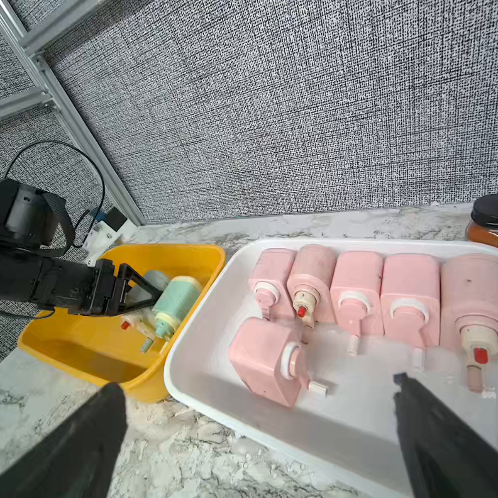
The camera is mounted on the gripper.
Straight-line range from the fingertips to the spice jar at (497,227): 32.3 centimeters.
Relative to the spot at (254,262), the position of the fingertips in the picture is lower.
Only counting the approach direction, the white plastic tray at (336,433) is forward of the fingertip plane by 11.1 centimeters.
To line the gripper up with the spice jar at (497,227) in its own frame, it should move 24.7 centimeters to the right and 2.9 centimeters down.
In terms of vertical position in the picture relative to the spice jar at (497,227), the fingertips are further down.
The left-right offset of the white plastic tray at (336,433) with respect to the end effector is 7.8 centimeters to the right.
